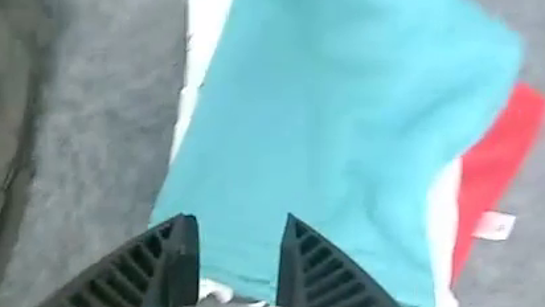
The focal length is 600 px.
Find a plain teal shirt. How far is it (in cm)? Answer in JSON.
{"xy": [347, 97], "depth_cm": 27.8}
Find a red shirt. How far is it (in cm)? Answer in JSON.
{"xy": [499, 155], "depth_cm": 31.2}
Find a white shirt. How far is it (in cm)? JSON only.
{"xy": [197, 32], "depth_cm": 30.1}
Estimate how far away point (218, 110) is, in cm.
26.5
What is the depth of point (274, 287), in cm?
26.6
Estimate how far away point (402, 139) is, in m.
0.28
